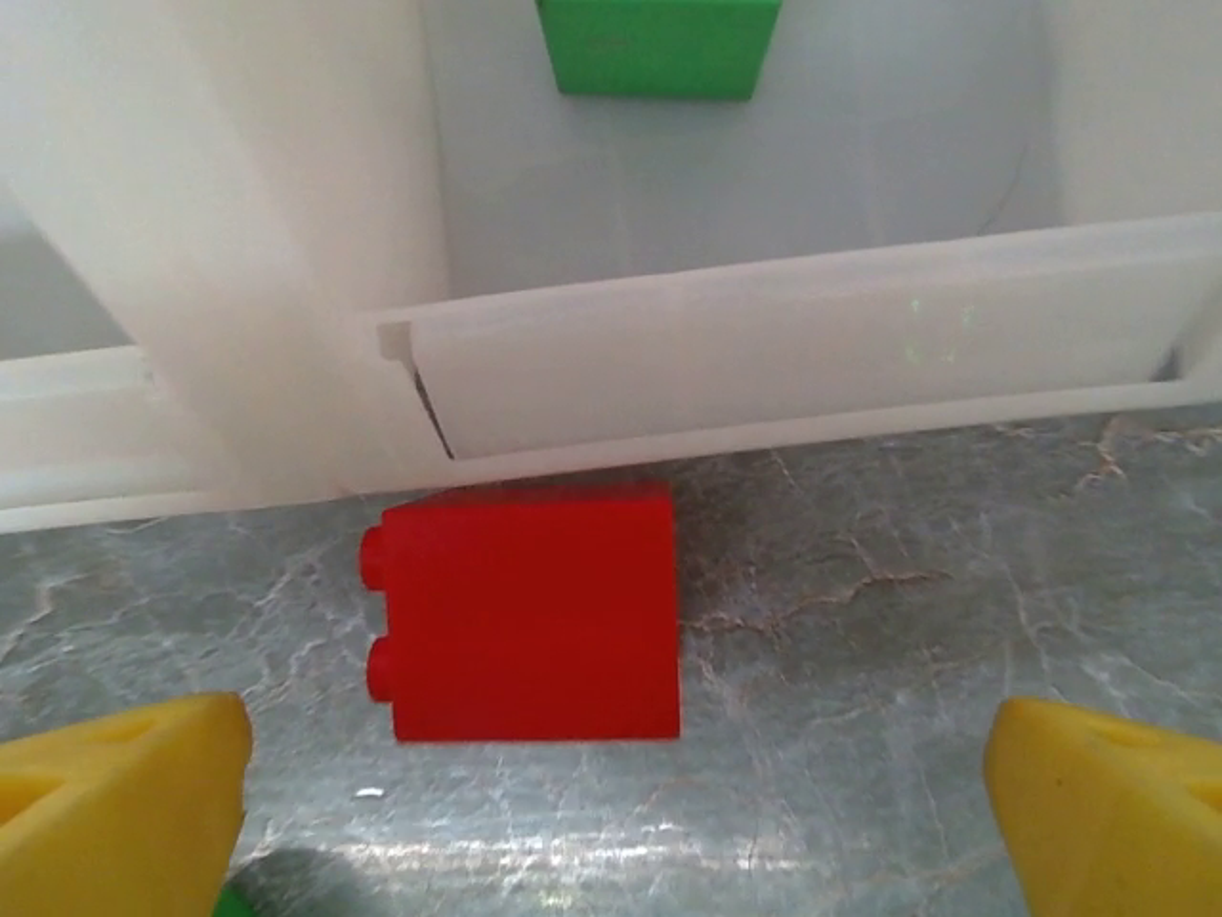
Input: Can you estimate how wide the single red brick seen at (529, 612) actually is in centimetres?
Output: 3.8
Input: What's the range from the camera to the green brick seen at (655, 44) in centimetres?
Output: 10.7
